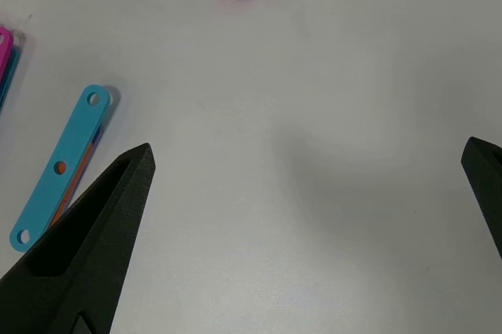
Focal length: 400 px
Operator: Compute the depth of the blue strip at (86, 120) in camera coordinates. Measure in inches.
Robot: 10.3 in
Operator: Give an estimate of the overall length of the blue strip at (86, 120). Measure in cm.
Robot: 11.8 cm
